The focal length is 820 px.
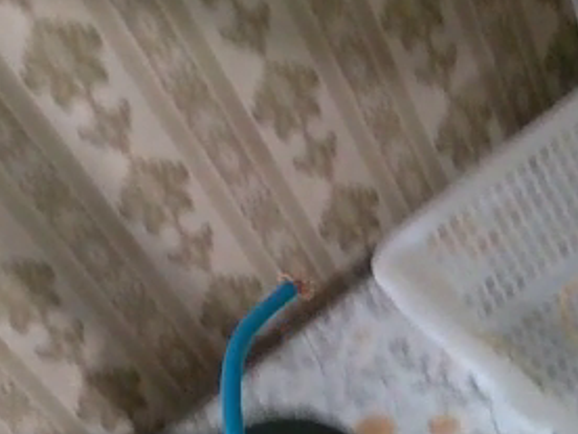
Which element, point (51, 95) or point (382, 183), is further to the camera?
point (382, 183)

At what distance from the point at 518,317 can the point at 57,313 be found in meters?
0.38

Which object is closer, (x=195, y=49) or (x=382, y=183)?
(x=195, y=49)

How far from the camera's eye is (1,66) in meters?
0.61

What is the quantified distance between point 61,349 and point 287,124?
279mm

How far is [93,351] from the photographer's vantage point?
0.72 m

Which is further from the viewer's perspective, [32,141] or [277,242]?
[277,242]

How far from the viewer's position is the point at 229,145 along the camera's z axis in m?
0.71

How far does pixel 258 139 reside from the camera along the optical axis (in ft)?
2.37

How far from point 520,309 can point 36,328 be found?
0.40m

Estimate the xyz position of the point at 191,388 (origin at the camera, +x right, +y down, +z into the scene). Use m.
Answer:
(-0.094, 0.165, 0.774)

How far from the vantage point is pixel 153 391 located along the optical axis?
0.76 m

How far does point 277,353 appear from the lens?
709 millimetres

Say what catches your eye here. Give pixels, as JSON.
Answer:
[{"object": "thin blue cable", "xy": [235, 411]}]

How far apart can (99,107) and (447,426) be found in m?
0.36

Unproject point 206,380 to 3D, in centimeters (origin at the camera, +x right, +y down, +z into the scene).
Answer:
(-8.0, 15.8, 77.8)

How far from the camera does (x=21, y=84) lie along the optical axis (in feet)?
2.04

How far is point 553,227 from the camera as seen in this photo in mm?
620
